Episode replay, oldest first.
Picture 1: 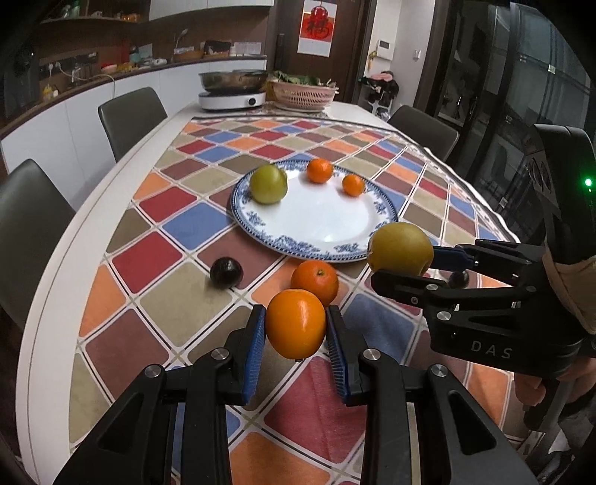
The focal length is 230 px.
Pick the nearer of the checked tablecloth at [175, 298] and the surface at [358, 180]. the checked tablecloth at [175, 298]
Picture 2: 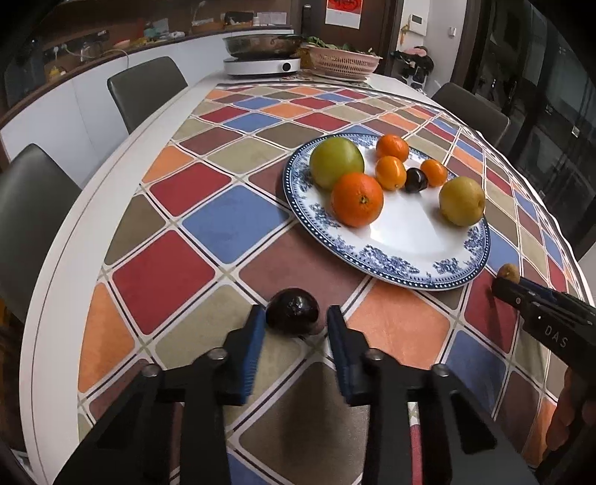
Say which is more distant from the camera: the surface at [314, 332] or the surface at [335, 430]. the surface at [314, 332]
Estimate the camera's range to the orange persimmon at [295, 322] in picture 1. 4.0 inches
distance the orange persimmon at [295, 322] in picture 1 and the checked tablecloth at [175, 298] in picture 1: 5.3 inches
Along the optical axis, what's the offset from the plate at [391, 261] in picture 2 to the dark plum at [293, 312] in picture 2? -1.4 inches
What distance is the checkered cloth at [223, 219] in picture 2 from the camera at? 7.0 inches
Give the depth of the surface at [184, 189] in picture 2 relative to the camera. 7.9 inches
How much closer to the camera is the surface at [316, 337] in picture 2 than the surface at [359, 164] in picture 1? 11.3 inches
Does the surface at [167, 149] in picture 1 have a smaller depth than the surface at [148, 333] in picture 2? no
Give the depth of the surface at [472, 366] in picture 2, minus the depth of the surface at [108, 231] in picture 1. -4.5 inches
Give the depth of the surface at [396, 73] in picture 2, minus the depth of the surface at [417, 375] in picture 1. 55.6 inches
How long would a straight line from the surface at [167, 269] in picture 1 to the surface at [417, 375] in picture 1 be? 8.7 inches
